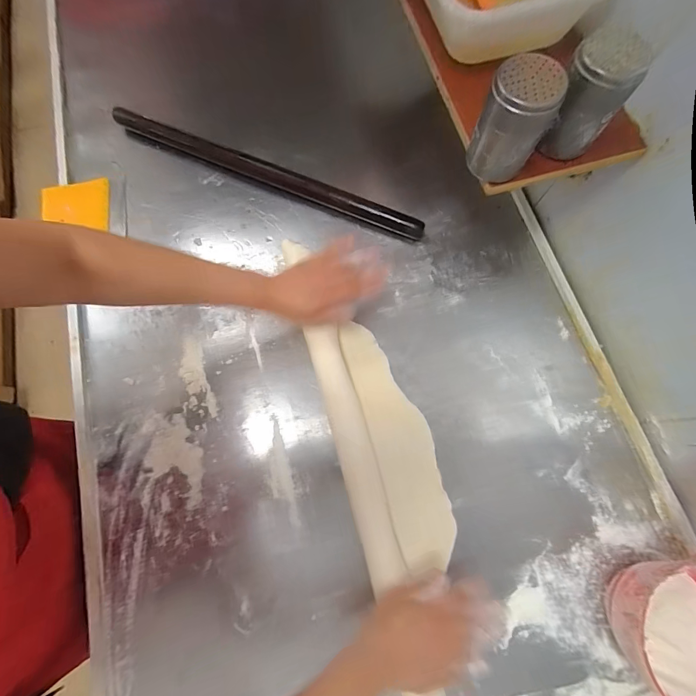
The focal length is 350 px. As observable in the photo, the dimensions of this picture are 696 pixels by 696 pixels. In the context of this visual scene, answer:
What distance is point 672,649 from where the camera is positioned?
0.42 m

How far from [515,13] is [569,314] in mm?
396

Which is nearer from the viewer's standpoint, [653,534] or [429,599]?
[429,599]

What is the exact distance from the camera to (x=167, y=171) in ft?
2.06

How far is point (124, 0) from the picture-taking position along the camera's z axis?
2.436ft

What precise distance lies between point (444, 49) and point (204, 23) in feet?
2.17

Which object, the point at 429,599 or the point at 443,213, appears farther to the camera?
the point at 443,213

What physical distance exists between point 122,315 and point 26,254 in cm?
26.4

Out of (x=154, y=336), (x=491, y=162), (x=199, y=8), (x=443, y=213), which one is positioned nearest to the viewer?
(x=491, y=162)

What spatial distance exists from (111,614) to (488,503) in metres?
0.51

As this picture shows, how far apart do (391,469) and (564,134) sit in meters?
0.45

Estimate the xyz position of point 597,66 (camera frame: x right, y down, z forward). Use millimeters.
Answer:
(231, -261, 321)

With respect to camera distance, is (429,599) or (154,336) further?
(154,336)

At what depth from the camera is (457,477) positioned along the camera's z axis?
0.49 metres

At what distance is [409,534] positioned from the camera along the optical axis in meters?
0.45

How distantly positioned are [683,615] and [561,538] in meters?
0.15

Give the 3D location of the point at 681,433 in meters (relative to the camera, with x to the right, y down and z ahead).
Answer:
(0.441, 0.113, 0.458)

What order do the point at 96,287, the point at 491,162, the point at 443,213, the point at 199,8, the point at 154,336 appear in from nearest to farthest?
the point at 96,287, the point at 491,162, the point at 154,336, the point at 443,213, the point at 199,8

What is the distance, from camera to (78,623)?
1.453ft

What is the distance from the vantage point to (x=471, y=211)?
60.4 centimetres

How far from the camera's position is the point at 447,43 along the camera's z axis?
434mm

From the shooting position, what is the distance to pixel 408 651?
1.140 ft

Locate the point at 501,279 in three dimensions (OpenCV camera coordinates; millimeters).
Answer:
(254, -113, 573)
